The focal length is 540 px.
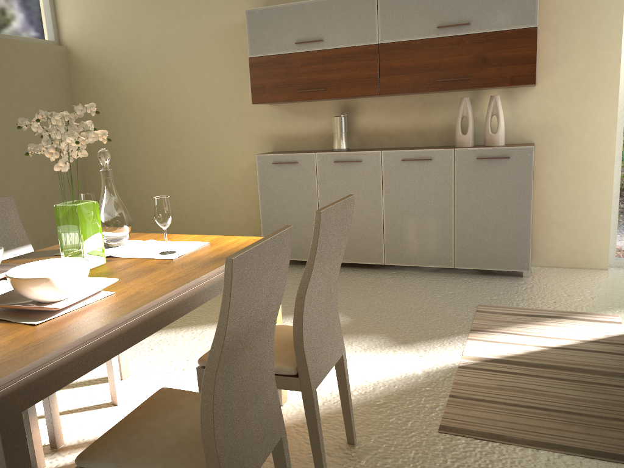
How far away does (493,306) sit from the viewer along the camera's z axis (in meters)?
3.64

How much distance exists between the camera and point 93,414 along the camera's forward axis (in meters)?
2.53

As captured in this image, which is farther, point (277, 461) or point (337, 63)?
point (337, 63)

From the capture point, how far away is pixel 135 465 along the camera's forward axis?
53.3 inches

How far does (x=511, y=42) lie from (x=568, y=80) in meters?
0.59

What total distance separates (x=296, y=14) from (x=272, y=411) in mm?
3701

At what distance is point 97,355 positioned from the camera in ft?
4.66

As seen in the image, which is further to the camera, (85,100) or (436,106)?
(85,100)

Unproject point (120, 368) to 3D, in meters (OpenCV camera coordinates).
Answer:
(-1.01, 0.71, 2.85)

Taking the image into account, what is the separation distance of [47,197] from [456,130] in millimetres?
4135

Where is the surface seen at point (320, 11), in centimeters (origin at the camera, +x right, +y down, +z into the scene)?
(7, -180, 437)

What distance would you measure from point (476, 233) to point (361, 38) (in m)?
1.80

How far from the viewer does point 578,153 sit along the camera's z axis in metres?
4.20

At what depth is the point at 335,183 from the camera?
4632mm

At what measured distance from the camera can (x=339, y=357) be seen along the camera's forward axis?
6.81 ft

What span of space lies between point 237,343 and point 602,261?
390 cm

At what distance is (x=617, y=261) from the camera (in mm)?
4348

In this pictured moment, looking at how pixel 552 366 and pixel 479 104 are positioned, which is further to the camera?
pixel 479 104

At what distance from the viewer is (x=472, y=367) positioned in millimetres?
2786

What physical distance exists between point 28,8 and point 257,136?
2.72 meters

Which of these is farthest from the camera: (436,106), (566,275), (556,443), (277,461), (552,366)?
(436,106)

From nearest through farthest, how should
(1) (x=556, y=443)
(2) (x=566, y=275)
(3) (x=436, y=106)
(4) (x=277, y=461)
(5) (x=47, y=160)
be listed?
(4) (x=277, y=461) → (1) (x=556, y=443) → (2) (x=566, y=275) → (3) (x=436, y=106) → (5) (x=47, y=160)

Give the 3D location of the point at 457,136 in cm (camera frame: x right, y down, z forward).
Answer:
(116, -77, 430)
